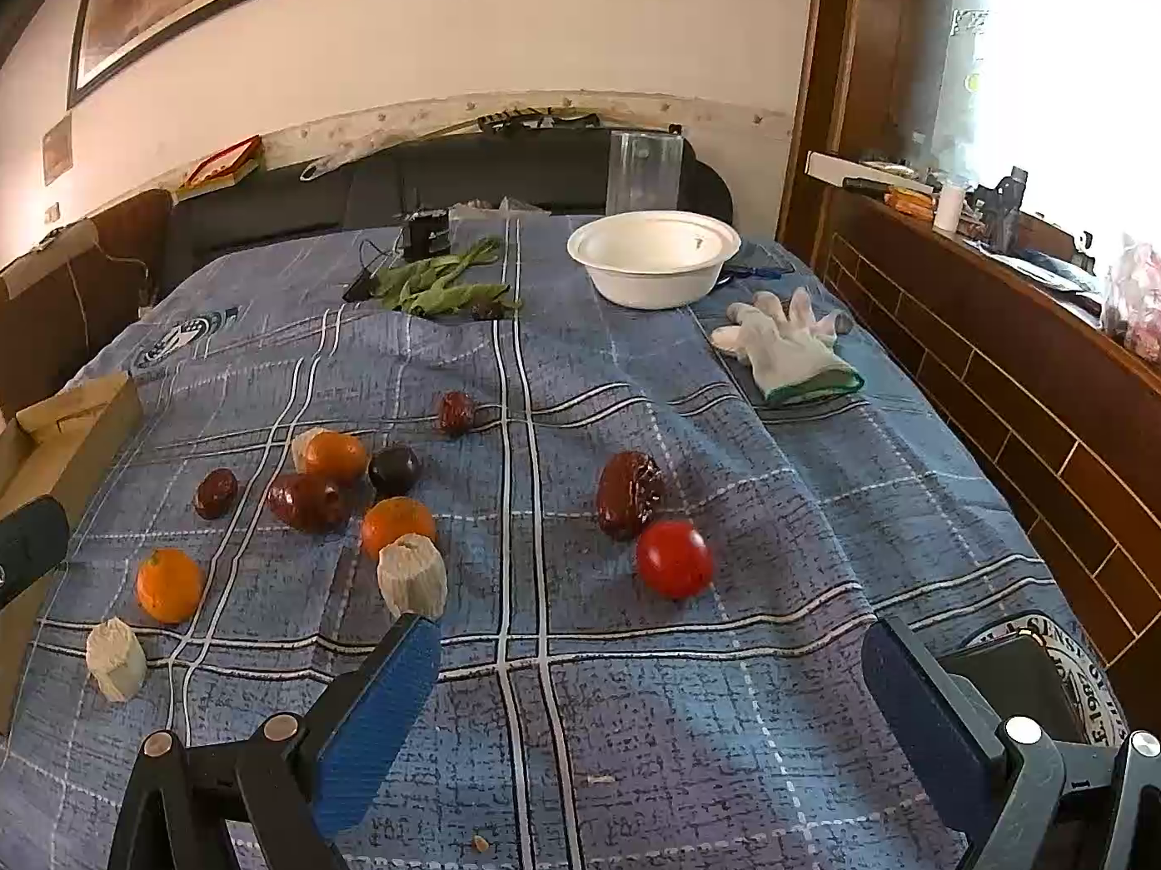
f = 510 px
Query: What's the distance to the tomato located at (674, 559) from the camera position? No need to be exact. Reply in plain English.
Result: Close to 8 in.
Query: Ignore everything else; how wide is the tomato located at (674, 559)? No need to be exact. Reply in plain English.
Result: I'd estimate 1 in.
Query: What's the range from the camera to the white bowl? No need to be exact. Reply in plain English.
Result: Depth: 18 in.
